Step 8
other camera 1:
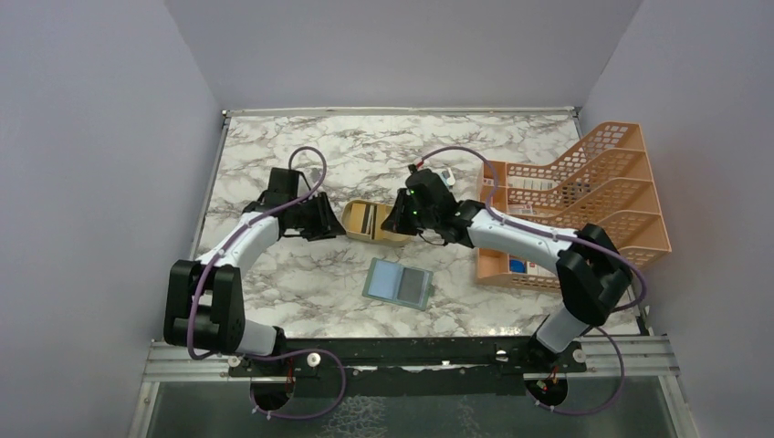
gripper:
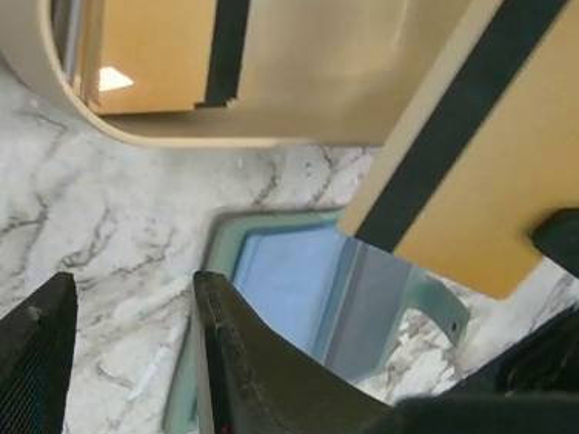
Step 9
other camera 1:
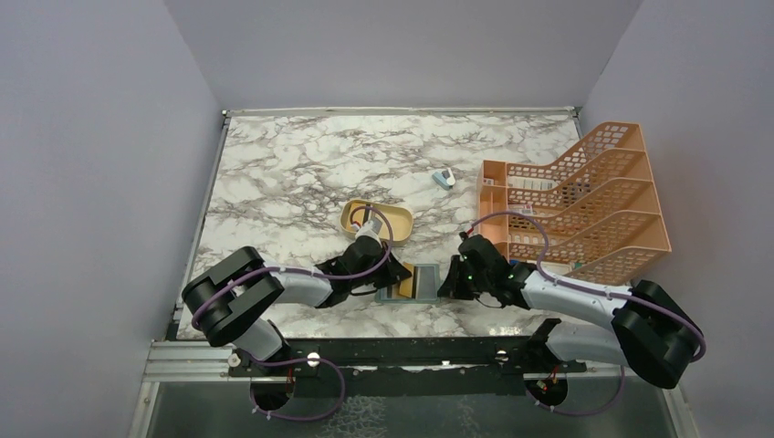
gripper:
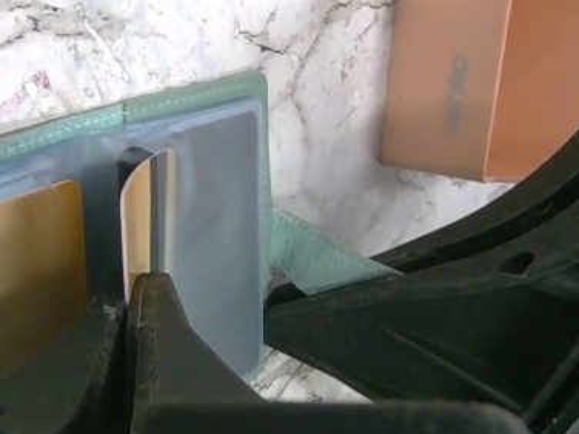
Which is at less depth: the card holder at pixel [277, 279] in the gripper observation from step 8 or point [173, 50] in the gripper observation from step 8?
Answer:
Point [173, 50] in the gripper observation from step 8.
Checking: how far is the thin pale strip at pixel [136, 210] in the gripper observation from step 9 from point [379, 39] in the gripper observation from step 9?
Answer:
15.2 centimeters.
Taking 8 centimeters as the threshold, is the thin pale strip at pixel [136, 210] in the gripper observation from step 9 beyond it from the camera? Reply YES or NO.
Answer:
YES.
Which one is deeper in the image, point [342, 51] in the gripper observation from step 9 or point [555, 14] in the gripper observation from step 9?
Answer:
Point [555, 14] in the gripper observation from step 9.
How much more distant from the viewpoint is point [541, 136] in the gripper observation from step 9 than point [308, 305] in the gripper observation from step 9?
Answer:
8.9 centimeters.
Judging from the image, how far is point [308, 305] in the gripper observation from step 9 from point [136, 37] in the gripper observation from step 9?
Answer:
9.9 centimeters.
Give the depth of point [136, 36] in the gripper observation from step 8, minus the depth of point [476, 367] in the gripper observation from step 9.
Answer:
-4.2 centimeters.
